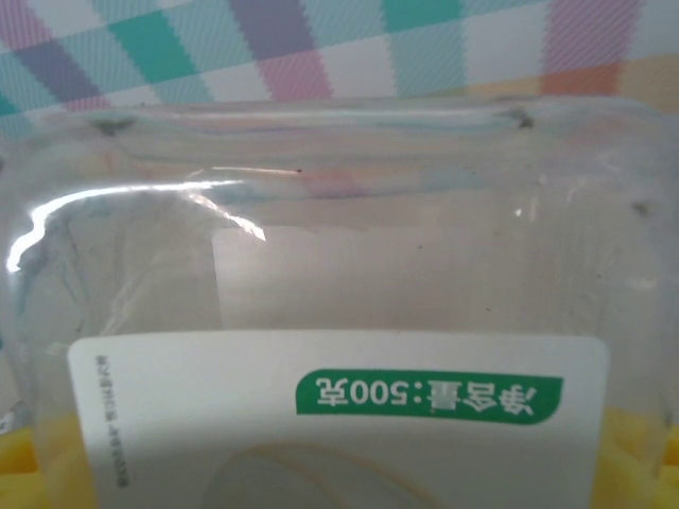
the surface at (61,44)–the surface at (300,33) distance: 34 cm
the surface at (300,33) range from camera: 51 cm
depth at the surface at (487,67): 51 cm
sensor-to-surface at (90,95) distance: 63 cm
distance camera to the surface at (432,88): 54 cm
